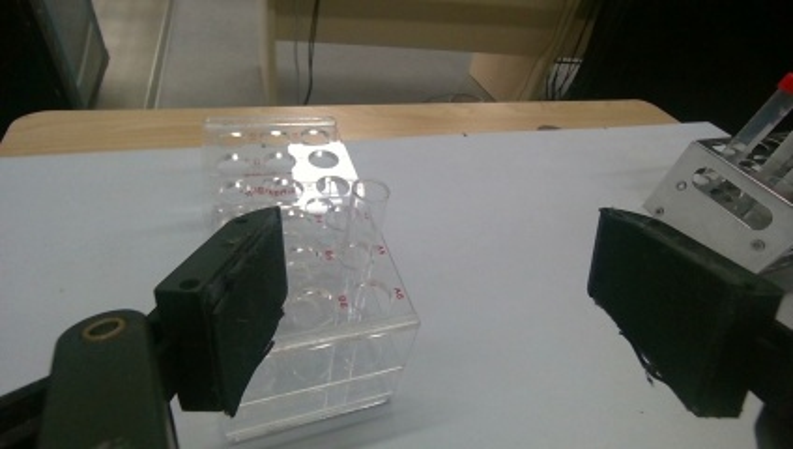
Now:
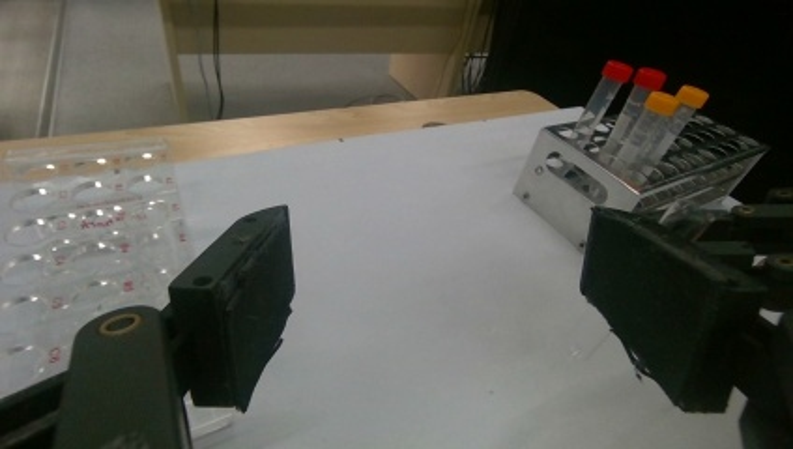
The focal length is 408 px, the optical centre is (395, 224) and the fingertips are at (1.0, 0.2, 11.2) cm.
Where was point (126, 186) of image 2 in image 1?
[305, 159]
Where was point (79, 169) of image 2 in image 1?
[263, 139]
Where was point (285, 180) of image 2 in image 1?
[413, 169]
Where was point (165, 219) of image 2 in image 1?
[342, 194]
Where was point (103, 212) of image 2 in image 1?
[288, 182]
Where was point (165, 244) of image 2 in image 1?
[346, 218]
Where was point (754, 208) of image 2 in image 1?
out of view
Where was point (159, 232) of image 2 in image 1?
[340, 206]
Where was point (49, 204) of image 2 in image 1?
[246, 170]
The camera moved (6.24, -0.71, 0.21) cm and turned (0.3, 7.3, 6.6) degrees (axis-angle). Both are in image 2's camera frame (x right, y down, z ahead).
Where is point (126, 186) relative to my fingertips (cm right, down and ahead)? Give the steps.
Match in image 1: (305, 159)
Lens distortion: small
Corrected for the turn = (305, 159) rotated by (-0.3, -7.3, -6.6) degrees = (242, 173)
Parallax in x = 242 - 126 = 116 px
Pixels from centre = 242 - 395 = -153 px
Depth = (focal length * move right - pixels from centre * move ahead) / parallax = (408 * 6.24 - (-153) * 0.21) / 116 = (2545.92 - (-32.13)) / 116 = 2578.05 / 116 = 22.2 cm
Right of the camera ≈ -14.8 cm
Down from the camera ≈ -2.1 cm
From the fingertips = (right, down, depth) - fingertips = (-14.8, -2.1, 22.2) - (1.0, 0.2, 11.2) = (-15.8, -2.3, 11.0) cm
Would closing now pinch that exact spot? no
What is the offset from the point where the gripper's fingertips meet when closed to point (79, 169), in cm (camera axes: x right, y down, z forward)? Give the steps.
Match in image 1: (263, 139)
Lens distortion: small
Corrected for the turn = (263, 139) rotated by (-0.3, -7.3, -6.6) degrees = (194, 156)
Parallax in x = 194 - 79 = 115 px
Pixels from centre = 194 - 395 = -201 px
Depth = (focal length * move right - pixels from centre * move ahead) / parallax = (408 * 6.24 - (-201) * 0.21) / 115 = (2545.92 - (-42.21)) / 115 = 2588.13 / 115 = 22.5 cm
Right of the camera ≈ -17.7 cm
Down from the camera ≈ -3.1 cm
From the fingertips = (right, down, depth) - fingertips = (-17.7, -3.1, 22.5) - (1.0, 0.2, 11.2) = (-18.7, -3.3, 11.3) cm
Would closing now pinch that exact spot? no
